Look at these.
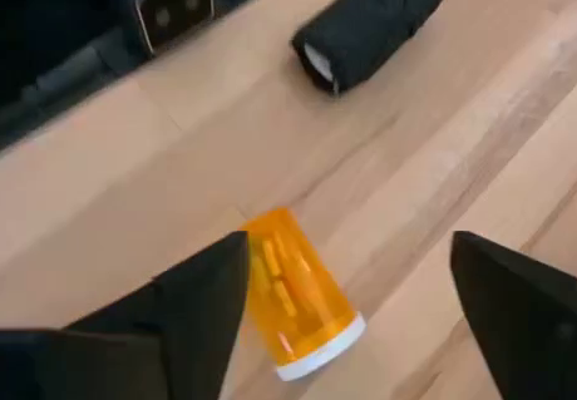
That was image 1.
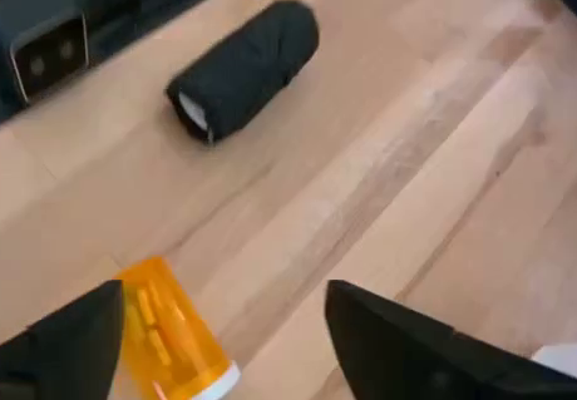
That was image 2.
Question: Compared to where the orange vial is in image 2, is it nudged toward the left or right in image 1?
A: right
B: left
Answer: A: right

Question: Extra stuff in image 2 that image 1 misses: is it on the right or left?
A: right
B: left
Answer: A: right

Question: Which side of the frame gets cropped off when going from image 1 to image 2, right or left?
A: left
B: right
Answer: A: left

